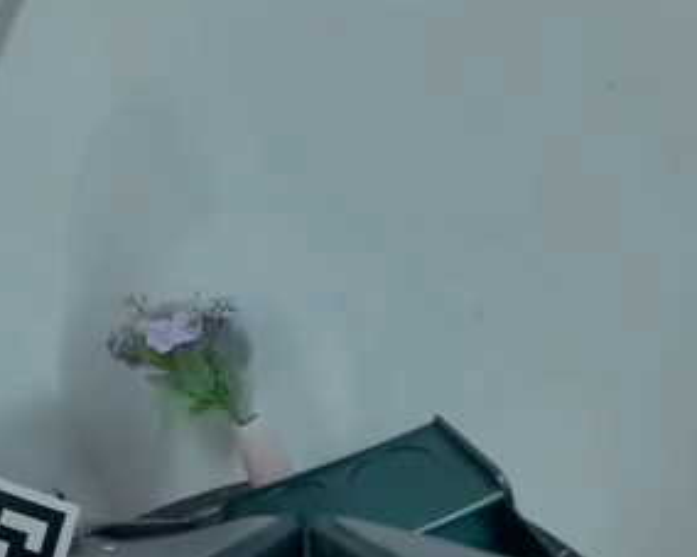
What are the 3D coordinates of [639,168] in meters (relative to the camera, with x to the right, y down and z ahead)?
(0.353, -0.142, 0.394)

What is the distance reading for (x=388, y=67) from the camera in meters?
0.434

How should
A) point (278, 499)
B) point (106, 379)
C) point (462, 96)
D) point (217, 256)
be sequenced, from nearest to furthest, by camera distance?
point (278, 499)
point (462, 96)
point (217, 256)
point (106, 379)

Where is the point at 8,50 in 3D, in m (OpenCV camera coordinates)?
(-0.682, -0.507, 0.538)

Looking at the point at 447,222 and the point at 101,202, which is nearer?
the point at 447,222

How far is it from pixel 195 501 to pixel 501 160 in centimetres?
65.3

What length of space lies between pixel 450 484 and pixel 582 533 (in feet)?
1.232

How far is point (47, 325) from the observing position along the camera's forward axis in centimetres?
55.9

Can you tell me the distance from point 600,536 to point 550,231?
0.447 m

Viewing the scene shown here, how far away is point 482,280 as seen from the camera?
436 millimetres

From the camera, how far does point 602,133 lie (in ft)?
1.309

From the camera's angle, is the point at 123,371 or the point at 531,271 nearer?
the point at 531,271

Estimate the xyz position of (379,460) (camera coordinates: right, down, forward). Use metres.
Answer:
(0.032, 0.175, 0.333)

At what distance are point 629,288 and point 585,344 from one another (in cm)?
8.8

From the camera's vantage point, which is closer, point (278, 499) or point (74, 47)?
point (278, 499)

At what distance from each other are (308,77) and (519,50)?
260 mm

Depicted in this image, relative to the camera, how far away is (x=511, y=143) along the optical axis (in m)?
0.419

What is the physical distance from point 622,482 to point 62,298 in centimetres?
93.8

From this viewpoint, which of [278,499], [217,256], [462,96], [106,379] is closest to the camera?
[278,499]

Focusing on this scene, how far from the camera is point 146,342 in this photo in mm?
364

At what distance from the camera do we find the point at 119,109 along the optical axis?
49.9 centimetres

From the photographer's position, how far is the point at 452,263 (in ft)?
1.444

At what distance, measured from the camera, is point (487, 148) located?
424 mm
